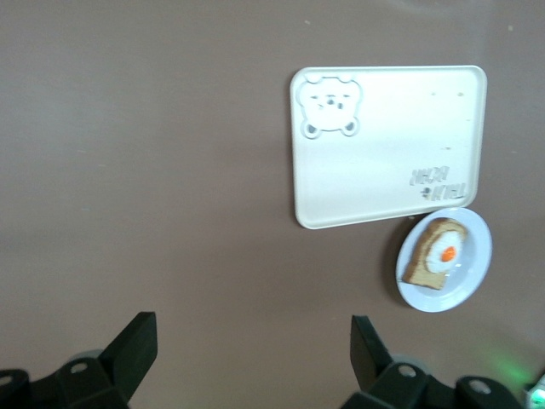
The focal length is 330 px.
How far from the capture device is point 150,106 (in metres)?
0.480

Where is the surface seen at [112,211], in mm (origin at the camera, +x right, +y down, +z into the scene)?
(-246, 5, 498)

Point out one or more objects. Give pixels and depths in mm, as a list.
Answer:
- pale round plate [477,247]: 662 mm

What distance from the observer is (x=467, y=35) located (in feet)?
1.921

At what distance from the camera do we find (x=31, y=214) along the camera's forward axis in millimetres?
470

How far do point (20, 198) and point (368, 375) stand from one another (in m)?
0.527

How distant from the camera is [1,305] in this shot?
1.594 ft

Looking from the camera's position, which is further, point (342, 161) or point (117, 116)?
point (342, 161)

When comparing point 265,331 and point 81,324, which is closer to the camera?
point 81,324

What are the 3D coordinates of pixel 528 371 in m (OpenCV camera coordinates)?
(0.647, 0.418, 0.839)

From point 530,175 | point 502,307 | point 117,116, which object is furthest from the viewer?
point 502,307

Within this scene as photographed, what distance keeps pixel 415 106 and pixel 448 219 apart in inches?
8.47

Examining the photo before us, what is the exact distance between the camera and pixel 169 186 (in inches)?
20.15

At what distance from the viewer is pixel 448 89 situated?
1.957 ft

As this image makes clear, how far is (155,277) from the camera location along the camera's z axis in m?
0.537

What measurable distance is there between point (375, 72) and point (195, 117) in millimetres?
308

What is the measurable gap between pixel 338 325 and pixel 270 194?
0.302 m

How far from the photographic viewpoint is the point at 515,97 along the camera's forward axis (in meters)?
0.642
